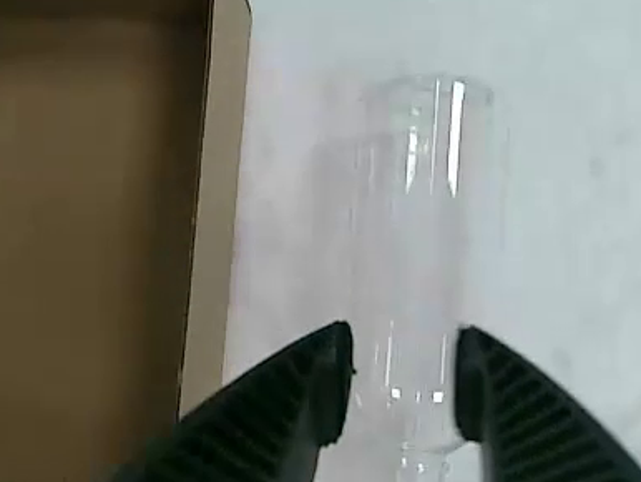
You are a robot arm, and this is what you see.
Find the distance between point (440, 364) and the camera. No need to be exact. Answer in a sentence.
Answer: Point (440, 364) lies at roughly 21 cm from the camera.
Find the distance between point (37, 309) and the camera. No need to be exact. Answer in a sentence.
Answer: Point (37, 309) lies at roughly 23 cm from the camera.
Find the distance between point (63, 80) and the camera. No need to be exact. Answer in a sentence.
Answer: Point (63, 80) lies at roughly 24 cm from the camera.
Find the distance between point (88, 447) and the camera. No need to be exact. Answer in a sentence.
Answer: Point (88, 447) lies at roughly 22 cm from the camera.
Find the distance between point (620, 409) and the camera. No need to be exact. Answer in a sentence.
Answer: Point (620, 409) lies at roughly 21 cm from the camera.
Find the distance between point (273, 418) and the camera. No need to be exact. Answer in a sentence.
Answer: Point (273, 418) lies at roughly 10 cm from the camera.
